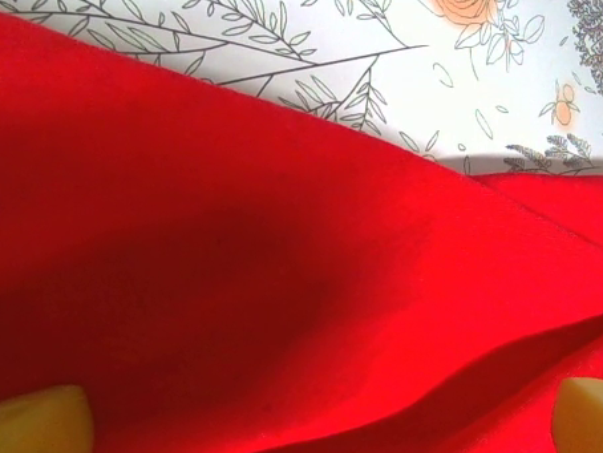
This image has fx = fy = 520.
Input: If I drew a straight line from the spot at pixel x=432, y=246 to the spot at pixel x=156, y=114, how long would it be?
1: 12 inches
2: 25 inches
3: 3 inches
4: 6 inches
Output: 3
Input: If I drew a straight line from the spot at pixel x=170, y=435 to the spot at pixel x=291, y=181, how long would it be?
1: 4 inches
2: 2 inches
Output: 2
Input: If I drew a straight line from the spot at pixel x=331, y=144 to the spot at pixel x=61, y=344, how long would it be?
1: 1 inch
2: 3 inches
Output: 2
